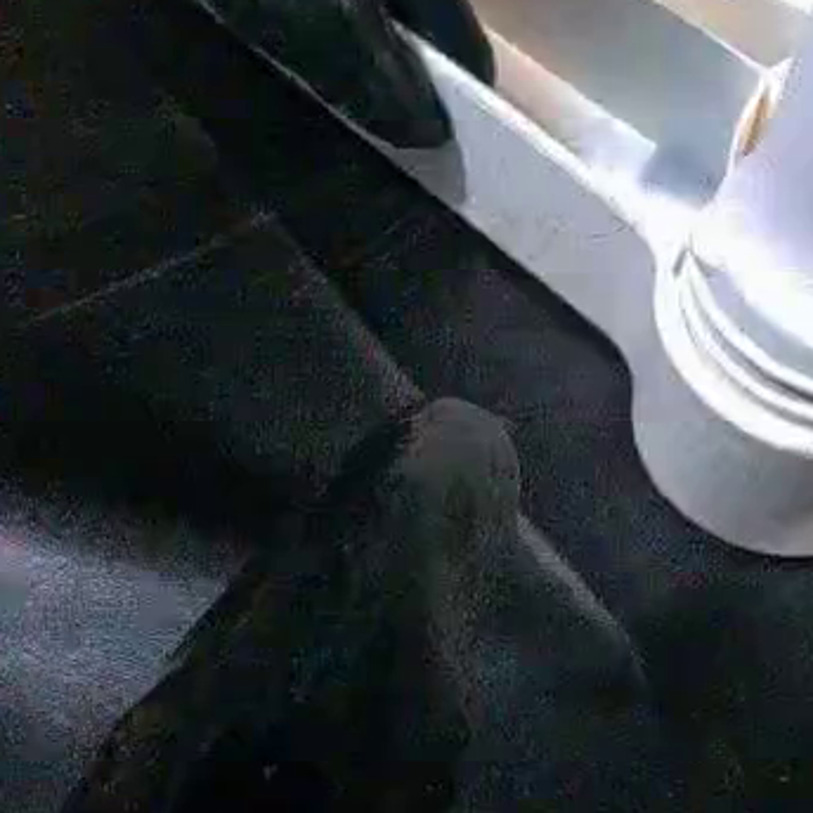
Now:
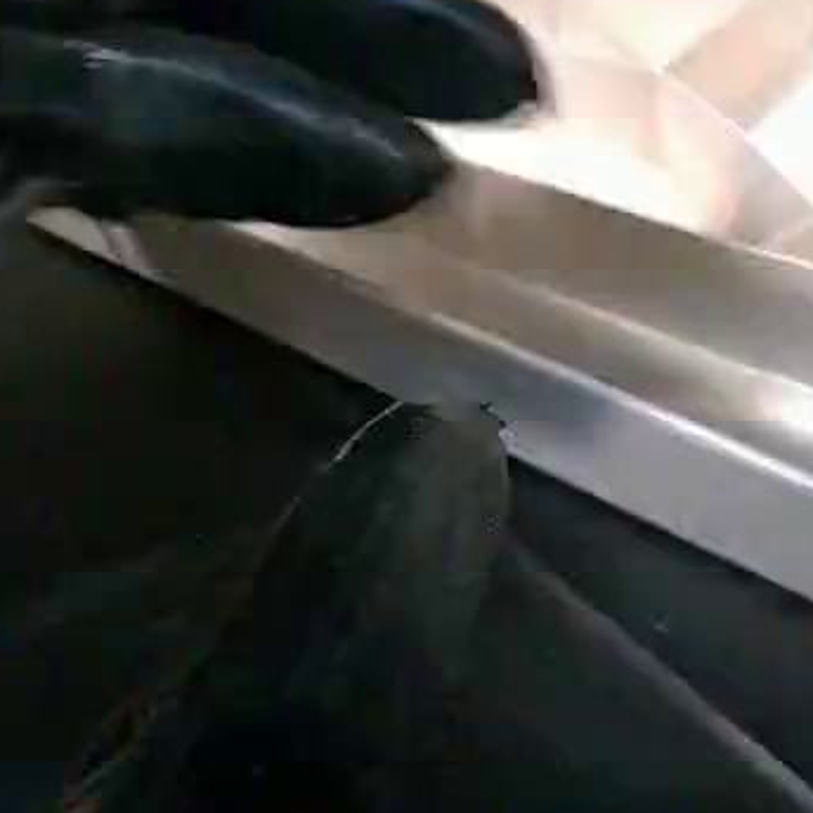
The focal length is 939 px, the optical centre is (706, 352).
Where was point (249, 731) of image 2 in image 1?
on the gripper
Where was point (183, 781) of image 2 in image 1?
on the gripper
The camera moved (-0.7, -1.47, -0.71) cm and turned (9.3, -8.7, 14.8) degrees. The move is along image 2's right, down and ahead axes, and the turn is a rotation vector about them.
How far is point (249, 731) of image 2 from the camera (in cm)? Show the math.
In image 1: it moves with the camera, so can't triangulate
Depth: about 6.2 cm
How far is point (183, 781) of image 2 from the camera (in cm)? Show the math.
In image 1: it moves with the camera, so can't triangulate
Depth: about 5.8 cm
